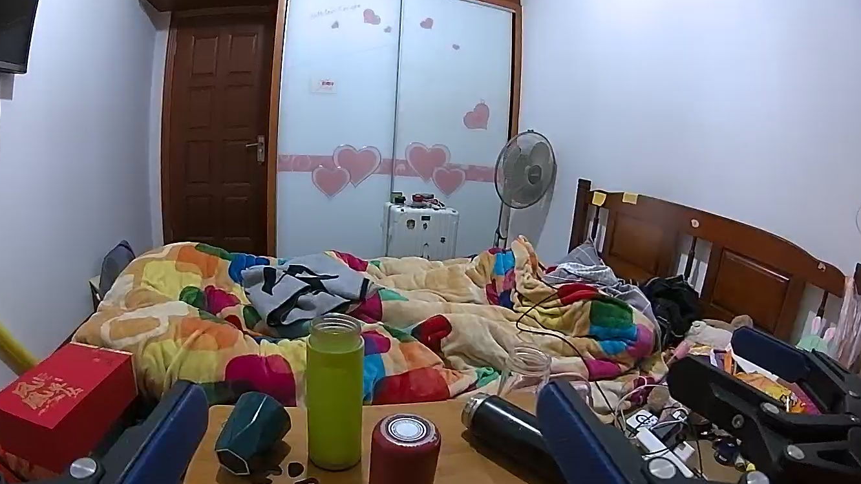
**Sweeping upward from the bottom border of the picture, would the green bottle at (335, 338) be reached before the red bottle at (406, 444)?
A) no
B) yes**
A)

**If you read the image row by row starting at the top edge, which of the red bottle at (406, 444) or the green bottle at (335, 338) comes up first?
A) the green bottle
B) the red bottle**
A)

